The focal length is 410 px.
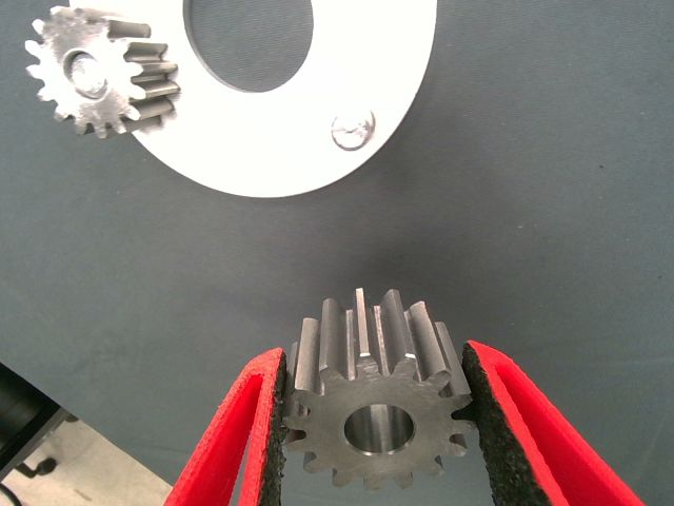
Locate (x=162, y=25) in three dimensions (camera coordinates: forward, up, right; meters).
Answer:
(0.153, 0.089, -0.067)

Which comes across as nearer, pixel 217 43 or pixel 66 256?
pixel 217 43

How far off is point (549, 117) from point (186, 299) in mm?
190

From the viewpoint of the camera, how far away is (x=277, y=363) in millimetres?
87

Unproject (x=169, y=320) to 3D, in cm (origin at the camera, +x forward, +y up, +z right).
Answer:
(22.2, -3.4, -9.4)

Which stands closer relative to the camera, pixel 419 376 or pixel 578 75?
pixel 419 376

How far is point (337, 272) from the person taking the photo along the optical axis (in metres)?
0.199

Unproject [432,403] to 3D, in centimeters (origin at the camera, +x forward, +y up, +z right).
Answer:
(8.4, -3.0, 1.9)

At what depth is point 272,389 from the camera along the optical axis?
80 millimetres

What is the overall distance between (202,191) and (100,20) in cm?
7.5

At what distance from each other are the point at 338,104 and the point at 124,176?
4.16 inches

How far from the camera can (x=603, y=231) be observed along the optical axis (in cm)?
17.9

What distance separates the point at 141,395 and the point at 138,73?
0.630 ft

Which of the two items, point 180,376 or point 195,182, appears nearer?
point 195,182

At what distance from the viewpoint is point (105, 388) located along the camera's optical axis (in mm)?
248

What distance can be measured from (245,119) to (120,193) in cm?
7.6

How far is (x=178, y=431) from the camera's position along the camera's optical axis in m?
0.258

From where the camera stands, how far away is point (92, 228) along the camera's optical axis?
20.2 centimetres

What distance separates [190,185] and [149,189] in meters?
0.021

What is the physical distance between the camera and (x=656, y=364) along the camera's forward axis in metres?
0.207

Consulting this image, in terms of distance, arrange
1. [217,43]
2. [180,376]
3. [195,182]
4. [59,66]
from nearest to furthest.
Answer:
[59,66], [217,43], [195,182], [180,376]

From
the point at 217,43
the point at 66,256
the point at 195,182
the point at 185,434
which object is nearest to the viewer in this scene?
the point at 217,43

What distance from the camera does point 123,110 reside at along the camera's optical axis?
5.51 inches
